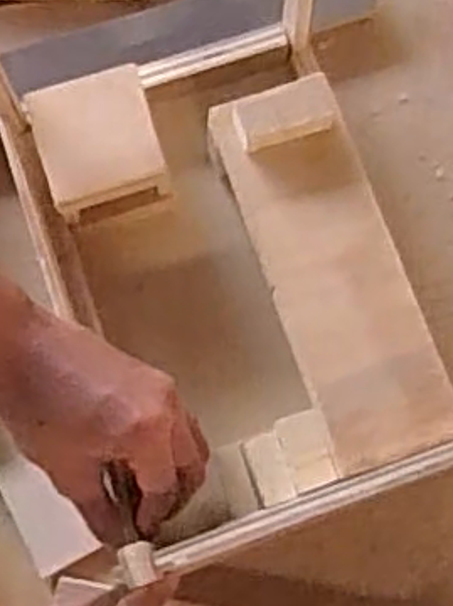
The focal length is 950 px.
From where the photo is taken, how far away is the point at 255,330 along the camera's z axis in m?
0.558

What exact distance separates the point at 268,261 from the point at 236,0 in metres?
0.191

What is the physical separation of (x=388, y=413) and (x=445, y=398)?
0.101ft

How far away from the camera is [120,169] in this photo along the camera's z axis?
1.696 ft

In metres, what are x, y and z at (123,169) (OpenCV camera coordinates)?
(-0.056, -0.074, 0.517)

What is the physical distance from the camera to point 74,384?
444 millimetres

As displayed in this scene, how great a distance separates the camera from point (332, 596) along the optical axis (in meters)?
0.532

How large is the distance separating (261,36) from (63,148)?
0.475 feet

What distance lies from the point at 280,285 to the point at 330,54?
0.618ft

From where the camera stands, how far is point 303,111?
0.508 m

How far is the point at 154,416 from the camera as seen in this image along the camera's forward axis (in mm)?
440

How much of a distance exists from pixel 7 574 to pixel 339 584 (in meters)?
0.185

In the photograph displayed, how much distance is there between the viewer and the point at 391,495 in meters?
0.546

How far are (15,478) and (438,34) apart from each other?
1.262 ft

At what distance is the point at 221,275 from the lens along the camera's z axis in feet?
1.857

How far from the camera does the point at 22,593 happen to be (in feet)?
1.754

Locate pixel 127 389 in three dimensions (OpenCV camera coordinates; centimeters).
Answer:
(-4.7, 4.0, 44.9)

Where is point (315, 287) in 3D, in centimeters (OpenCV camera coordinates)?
(4.7, -0.9, 50.1)
